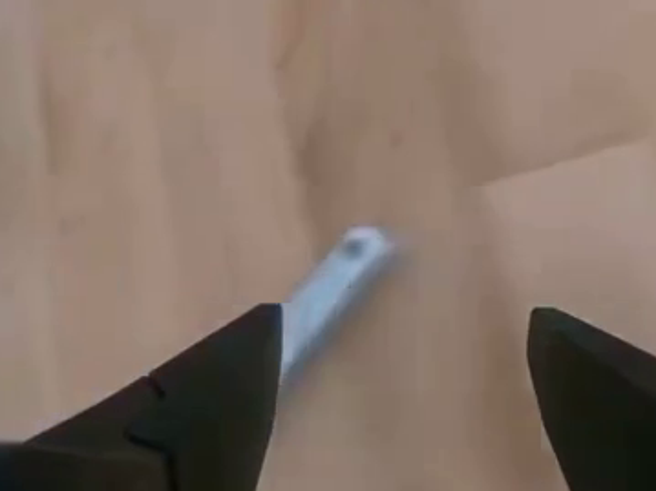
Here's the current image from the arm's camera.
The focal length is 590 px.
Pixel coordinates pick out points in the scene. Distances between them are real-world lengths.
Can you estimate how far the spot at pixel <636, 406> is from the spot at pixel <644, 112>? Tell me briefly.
Somewhere around 9.9 centimeters.

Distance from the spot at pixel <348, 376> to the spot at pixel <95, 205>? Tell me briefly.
~10.4 centimeters

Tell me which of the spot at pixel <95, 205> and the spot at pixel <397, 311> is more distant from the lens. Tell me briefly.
Farther: the spot at pixel <95, 205>

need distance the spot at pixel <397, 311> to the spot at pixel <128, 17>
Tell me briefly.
Close to 13.9 centimeters.

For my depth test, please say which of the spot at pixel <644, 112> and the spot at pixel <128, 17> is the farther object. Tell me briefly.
The more distant is the spot at pixel <128, 17>.

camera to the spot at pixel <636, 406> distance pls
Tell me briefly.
The depth is 7.2 centimeters.

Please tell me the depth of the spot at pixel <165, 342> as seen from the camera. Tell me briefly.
About 18.8 centimeters.

